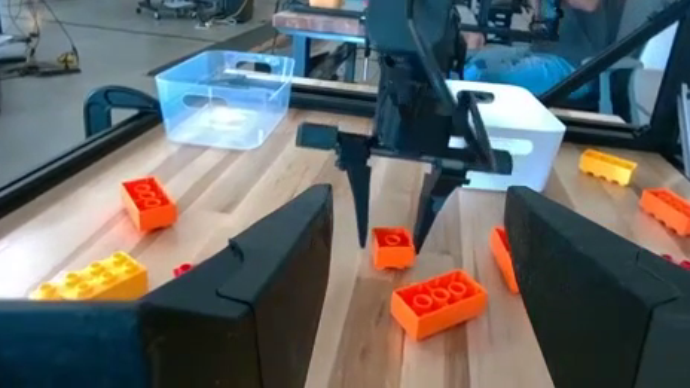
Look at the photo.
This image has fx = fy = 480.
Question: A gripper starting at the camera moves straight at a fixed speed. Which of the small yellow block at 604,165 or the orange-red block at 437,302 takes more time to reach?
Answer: The small yellow block

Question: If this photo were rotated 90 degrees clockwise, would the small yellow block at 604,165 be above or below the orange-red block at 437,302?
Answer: Below

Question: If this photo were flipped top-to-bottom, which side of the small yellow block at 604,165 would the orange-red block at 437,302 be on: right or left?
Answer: Left

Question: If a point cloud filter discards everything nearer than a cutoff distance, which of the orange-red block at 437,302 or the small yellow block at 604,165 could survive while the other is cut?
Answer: The small yellow block

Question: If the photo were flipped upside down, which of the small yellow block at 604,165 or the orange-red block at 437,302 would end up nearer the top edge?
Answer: The orange-red block

